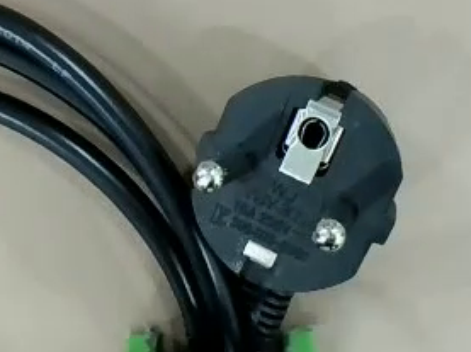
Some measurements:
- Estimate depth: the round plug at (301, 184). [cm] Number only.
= 10.2
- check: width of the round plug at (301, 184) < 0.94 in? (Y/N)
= N
